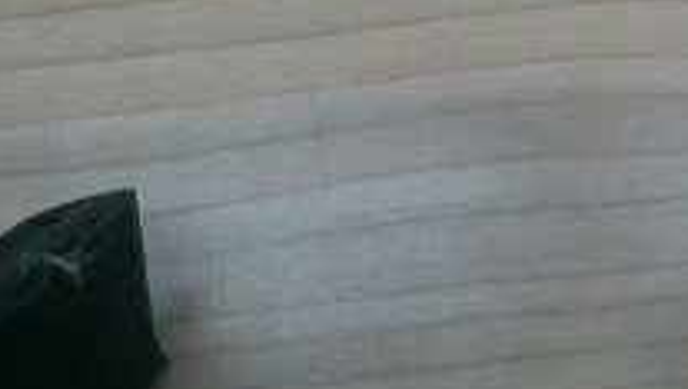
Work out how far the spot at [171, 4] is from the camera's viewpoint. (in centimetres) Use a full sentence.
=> Relative to the camera, the spot at [171, 4] sits at a depth of 12.9 cm.
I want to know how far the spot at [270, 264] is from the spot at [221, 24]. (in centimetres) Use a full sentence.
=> The straight-line distance between the spot at [270, 264] and the spot at [221, 24] is 4.5 cm.
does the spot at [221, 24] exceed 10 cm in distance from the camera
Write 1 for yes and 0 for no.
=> 1
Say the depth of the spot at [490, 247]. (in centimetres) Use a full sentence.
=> In camera coordinates, the spot at [490, 247] has a depth of 10.4 cm.
